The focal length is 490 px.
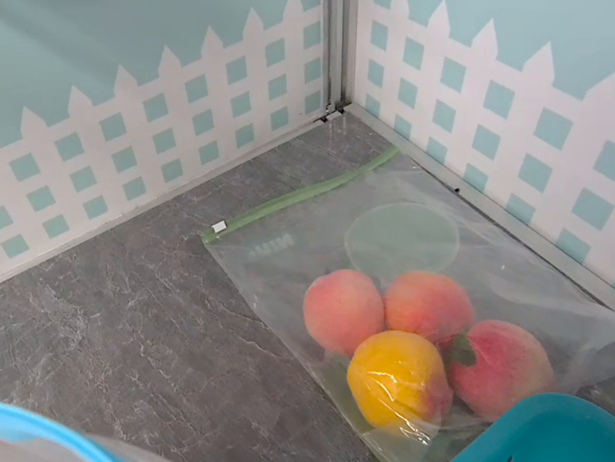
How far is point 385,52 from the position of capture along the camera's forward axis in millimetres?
666

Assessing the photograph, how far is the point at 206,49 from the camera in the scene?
60.4 centimetres

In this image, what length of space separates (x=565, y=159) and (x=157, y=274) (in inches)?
16.52

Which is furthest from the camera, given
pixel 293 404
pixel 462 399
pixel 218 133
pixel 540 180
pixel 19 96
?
pixel 218 133

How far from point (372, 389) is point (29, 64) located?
45.5cm

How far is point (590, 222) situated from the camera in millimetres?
543

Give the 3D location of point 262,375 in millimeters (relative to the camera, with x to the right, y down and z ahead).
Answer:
(-46, 126, 457)

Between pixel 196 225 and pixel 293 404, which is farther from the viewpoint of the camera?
pixel 196 225

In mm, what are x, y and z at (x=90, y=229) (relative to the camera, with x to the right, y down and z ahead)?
(-310, -3, 645)

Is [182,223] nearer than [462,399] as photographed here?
No

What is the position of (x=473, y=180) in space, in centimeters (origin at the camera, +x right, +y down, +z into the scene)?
(18.2, -5.4, 63.8)

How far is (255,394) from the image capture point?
0.45 meters

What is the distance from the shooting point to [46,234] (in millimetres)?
606

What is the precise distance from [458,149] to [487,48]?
0.12m

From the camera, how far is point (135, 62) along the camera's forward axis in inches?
21.80

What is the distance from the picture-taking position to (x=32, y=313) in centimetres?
49.9

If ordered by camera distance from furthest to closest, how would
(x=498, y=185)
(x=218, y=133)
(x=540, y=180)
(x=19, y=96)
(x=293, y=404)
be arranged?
1. (x=218, y=133)
2. (x=498, y=185)
3. (x=540, y=180)
4. (x=19, y=96)
5. (x=293, y=404)

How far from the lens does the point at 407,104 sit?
67.2 centimetres

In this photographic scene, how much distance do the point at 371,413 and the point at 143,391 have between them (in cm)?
21.0

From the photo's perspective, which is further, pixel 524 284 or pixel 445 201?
pixel 445 201

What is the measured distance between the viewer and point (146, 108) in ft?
1.96

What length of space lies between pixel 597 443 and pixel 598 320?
0.19m

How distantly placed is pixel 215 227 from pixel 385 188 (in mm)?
200
